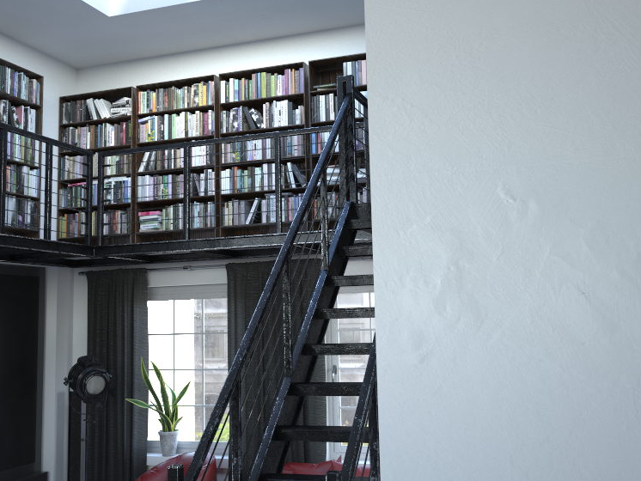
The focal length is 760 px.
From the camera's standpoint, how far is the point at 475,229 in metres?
1.85

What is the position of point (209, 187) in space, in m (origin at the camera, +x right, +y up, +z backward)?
(-1.03, 0.49, -7.06)

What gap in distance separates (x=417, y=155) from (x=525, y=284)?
0.42 m

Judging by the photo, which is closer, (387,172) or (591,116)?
(591,116)

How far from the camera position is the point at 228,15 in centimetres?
671

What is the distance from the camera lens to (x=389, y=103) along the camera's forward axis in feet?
6.42

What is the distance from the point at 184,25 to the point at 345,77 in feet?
8.96

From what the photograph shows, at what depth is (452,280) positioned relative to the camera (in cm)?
186

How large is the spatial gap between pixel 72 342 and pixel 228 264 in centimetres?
193

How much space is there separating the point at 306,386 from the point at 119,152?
150 inches

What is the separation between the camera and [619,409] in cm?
171

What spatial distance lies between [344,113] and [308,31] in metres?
2.84

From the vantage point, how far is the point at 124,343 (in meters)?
7.42

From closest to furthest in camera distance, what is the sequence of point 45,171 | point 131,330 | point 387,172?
point 387,172, point 45,171, point 131,330

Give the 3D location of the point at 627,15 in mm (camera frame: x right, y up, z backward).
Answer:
(727, 534, -1774)

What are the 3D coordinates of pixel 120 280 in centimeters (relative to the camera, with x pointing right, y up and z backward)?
(-195, -39, -748)

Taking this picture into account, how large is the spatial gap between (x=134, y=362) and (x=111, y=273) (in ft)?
2.97

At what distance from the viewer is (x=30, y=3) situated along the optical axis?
6.38m

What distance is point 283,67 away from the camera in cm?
695

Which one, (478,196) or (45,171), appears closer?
(478,196)

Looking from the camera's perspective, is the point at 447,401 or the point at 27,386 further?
the point at 27,386

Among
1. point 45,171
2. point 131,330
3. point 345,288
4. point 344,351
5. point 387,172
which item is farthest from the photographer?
point 131,330

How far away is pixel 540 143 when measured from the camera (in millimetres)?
1817
